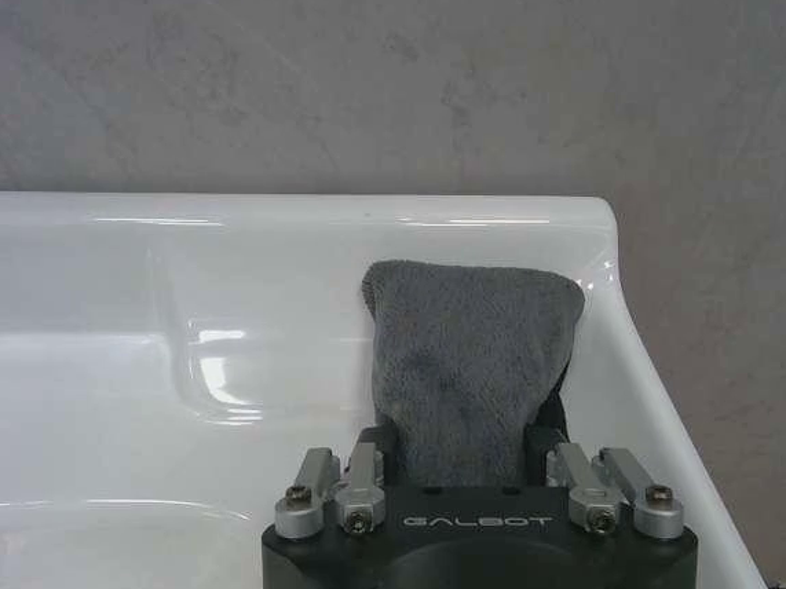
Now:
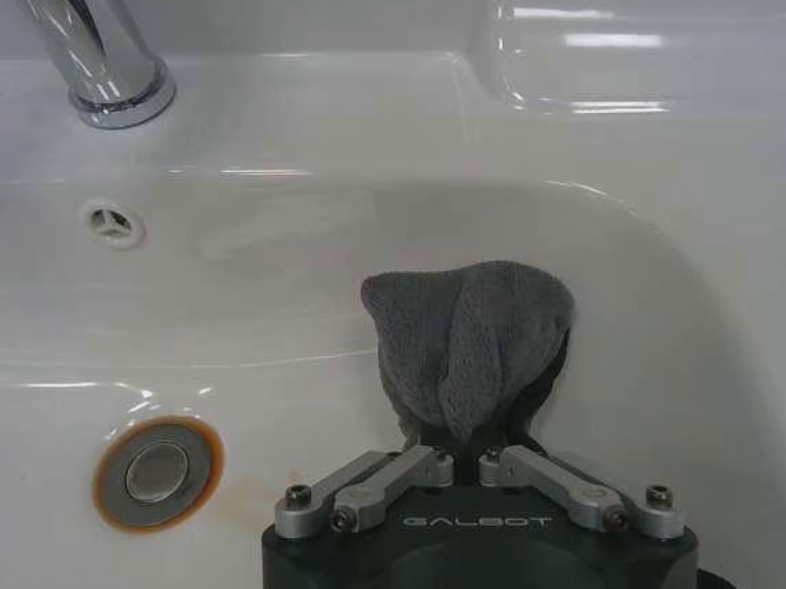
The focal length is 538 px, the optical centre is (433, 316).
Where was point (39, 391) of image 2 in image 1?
out of view
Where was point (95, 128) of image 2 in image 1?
out of view
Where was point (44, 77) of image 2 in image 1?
out of view
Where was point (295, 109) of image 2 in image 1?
out of view
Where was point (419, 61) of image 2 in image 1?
[113, 344]
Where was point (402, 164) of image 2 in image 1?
[46, 494]
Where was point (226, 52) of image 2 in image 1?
out of view
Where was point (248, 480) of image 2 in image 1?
out of view
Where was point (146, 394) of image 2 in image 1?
out of view
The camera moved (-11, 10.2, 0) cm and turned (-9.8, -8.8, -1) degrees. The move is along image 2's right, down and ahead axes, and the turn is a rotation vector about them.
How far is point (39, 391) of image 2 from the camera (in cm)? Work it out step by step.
Match in image 1: out of view, so can't triangulate
Estimated depth ≈ 30.8 cm
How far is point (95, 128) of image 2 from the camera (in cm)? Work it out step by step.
Match in image 1: out of view, so can't triangulate
Estimated depth ≈ 26.6 cm
